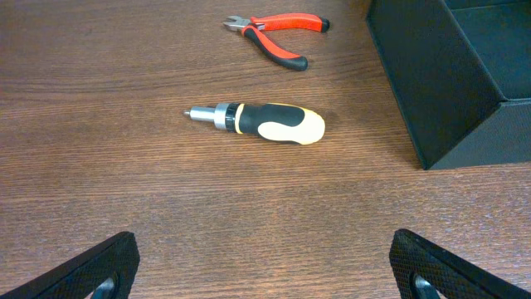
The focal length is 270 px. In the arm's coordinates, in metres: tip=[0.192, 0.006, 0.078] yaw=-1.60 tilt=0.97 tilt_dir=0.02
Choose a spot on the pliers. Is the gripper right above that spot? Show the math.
Pliers: at (286, 21)
Going straight down, the gripper lands at: (274, 271)
Offset right in the image: about 0.014 m
Offset up in the image: about 0.238 m
Image right, in the arm's axes = (cos(yaw), sin(yaw)) = (cos(-1.60), sin(-1.60)) = (-0.029, -1.000)
Image up, in the arm's axes = (-sin(yaw), cos(yaw)) = (1.000, -0.029)
Move = offset right * image right + offset up * image up = 0.014 * (-0.029, -1.000) + 0.238 * (1.000, -0.029) = (0.238, -0.021) m
Goal = tip + move = (0.192, 0.006) + (0.238, -0.021) = (0.430, -0.015) m
Length of the move = sqrt(0.238^2 + (-0.021)^2) = 0.239 m
Lined up (within 0.02 m)? 0.239 >= 0.02, so no
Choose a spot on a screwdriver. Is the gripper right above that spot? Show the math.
Screwdriver: at (283, 123)
Going straight down, the gripper lands at: (274, 271)
Offset right in the image: about 0.008 m
Offset up in the image: about 0.096 m
Image right, in the arm's axes = (cos(yaw), sin(yaw)) = (cos(-1.60), sin(-1.60)) = (-0.029, -1.000)
Image up, in the arm's axes = (-sin(yaw), cos(yaw)) = (1.000, -0.029)
Move = offset right * image right + offset up * image up = 0.008 * (-0.029, -1.000) + 0.096 * (1.000, -0.029) = (0.096, -0.011) m
Goal = tip + move = (0.192, 0.006) + (0.096, -0.011) = (0.288, -0.005) m
Length of the move = sqrt(0.096^2 + (-0.011)^2) = 0.097 m
Lined up (within 0.02 m)? 0.097 >= 0.02, so no
